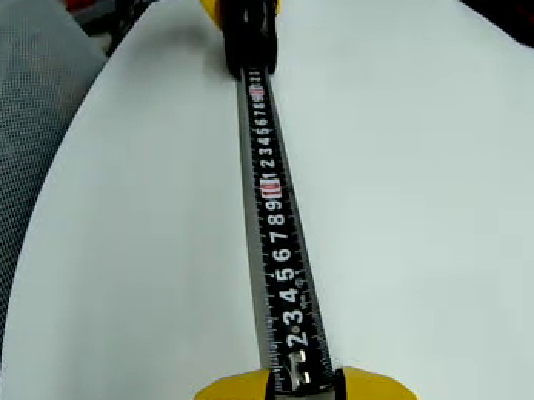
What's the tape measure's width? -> That'd be about 27 millimetres.
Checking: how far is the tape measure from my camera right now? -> 131 millimetres.
